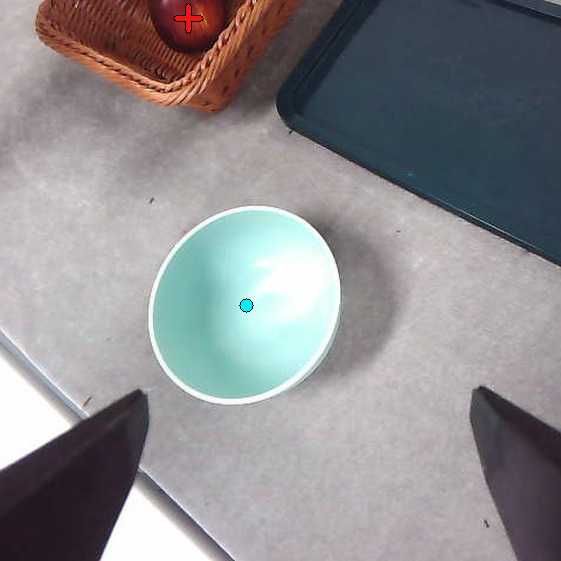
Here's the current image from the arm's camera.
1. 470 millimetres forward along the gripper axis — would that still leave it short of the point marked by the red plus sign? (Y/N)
N
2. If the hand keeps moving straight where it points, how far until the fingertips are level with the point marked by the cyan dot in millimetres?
230 millimetres
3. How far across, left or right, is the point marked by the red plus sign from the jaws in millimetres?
93 millimetres to the left
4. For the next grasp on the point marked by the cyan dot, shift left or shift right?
Left
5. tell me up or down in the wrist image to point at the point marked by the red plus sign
Up
